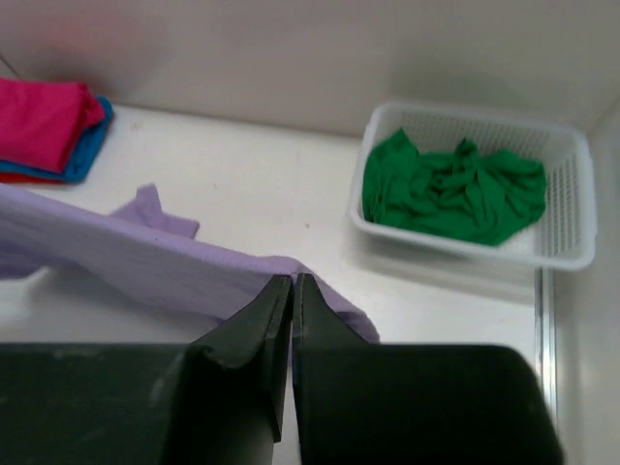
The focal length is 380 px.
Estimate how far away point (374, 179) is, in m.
0.62
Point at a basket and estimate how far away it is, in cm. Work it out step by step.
Position in the image: (558, 242)
Edge pixels: (357, 166), (594, 202)
Size in the image = sqrt((594 - 357)^2 + (202 - 166)^2) = 240 px
Real size: about 35.8 cm
Depth = focal length * real size / size in the image = 380 * 35.8 / 240 = 56.7 cm
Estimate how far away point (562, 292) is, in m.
0.60
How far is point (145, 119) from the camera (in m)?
0.86
